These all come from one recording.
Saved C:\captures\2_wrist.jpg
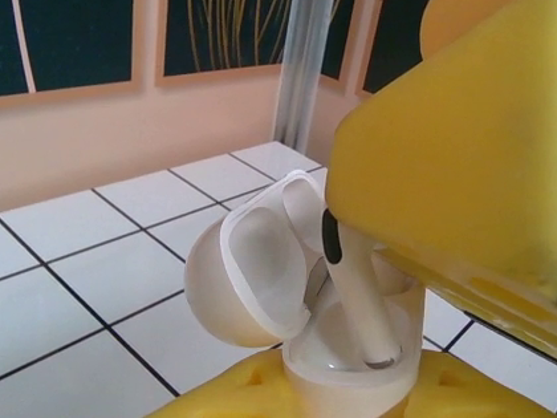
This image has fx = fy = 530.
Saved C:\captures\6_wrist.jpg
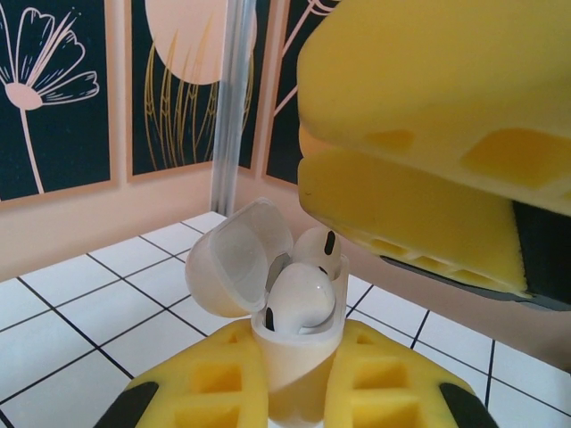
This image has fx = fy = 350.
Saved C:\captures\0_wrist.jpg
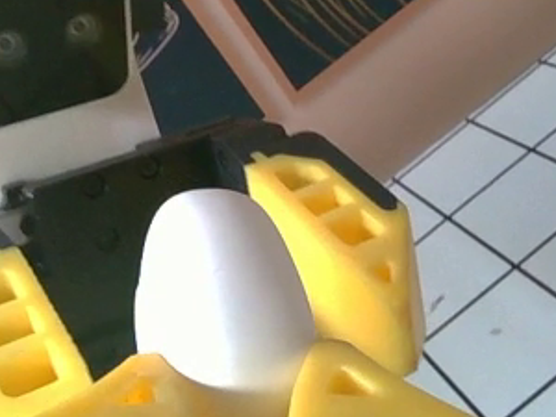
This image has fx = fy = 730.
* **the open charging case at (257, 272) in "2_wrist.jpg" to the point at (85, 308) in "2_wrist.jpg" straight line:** 39.9cm
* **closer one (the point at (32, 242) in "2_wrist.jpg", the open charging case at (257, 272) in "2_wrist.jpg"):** the open charging case at (257, 272) in "2_wrist.jpg"
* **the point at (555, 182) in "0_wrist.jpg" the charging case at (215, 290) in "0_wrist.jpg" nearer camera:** the charging case at (215, 290) in "0_wrist.jpg"
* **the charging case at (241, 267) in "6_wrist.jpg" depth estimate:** 8.1cm
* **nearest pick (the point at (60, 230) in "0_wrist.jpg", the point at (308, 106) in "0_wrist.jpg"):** the point at (60, 230) in "0_wrist.jpg"
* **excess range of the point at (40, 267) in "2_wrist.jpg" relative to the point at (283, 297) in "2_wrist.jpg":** 39.4cm
